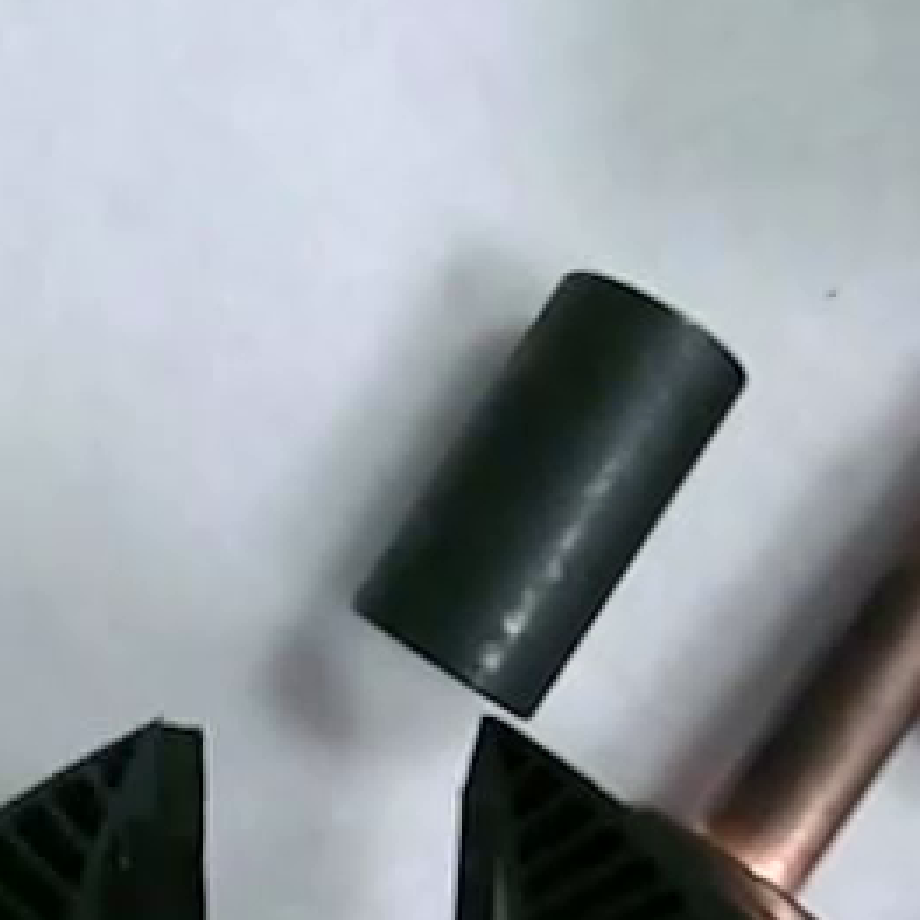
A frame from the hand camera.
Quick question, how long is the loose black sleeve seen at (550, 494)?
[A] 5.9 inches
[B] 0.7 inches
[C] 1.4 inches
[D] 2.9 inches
[C]
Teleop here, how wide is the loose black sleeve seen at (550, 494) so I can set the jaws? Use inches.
0.7 inches
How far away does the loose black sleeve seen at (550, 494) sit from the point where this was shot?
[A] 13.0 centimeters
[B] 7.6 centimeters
[A]
